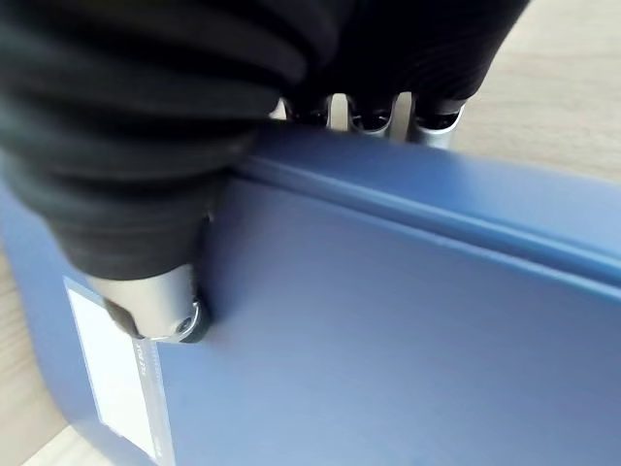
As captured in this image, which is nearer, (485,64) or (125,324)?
(485,64)

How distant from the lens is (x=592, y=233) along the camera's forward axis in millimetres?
63

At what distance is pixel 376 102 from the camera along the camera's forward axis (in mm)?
93

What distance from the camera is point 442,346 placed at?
68 millimetres

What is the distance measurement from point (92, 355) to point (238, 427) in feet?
0.356

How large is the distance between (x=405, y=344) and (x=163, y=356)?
0.100 meters

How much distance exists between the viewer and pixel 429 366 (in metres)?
0.071

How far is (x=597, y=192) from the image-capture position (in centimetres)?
6.9

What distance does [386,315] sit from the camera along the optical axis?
72 millimetres

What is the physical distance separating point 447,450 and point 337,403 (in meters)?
0.030

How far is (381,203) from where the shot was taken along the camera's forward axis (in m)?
0.070

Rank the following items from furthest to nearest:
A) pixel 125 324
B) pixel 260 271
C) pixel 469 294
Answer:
1. pixel 125 324
2. pixel 260 271
3. pixel 469 294

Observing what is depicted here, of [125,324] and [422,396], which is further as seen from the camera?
[125,324]

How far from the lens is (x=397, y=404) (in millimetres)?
80

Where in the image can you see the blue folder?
[387,330]

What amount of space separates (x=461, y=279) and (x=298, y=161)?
0.046 meters

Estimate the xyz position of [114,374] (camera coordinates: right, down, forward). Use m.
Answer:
(-0.100, 0.069, 0.169)

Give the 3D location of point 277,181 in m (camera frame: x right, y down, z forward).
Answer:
(-0.004, -0.017, 0.076)
